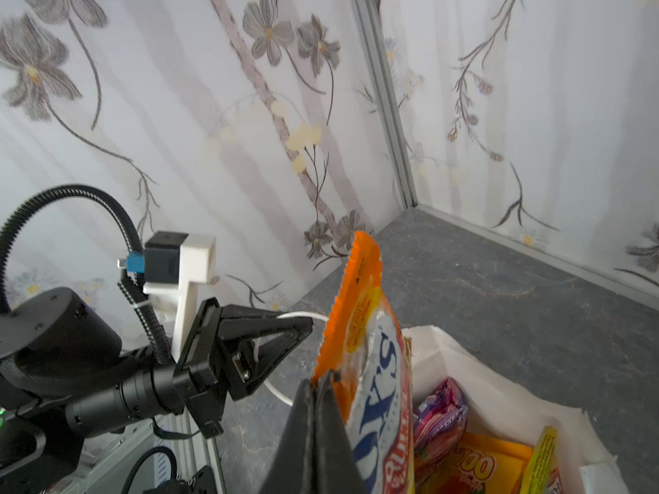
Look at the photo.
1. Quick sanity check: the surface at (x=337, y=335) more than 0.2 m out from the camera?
No
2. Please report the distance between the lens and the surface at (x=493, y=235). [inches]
Around 26.0 in
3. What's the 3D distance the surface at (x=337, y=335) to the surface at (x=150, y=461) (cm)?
Around 72.7 cm
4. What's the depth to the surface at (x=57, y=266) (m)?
Around 0.467 m
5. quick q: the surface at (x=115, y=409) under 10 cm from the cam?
No
